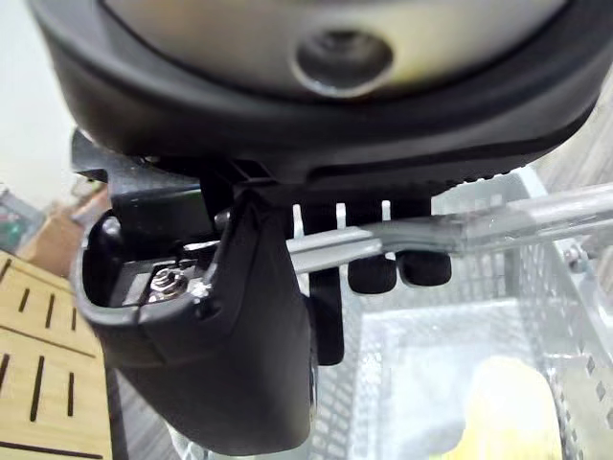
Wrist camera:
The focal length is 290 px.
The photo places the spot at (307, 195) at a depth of 7.1 cm.
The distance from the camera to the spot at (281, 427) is 7.2 cm.
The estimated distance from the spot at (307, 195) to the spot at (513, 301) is 37.9 cm.
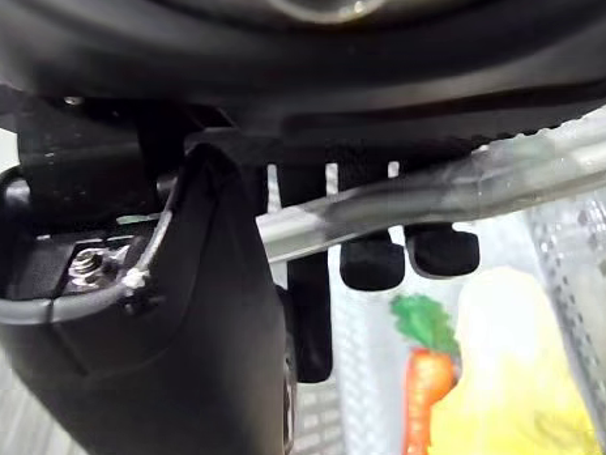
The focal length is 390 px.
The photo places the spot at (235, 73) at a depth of 4.9 cm.
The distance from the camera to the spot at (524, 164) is 10.4 cm.
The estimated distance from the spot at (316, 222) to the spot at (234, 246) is 4.9 cm.
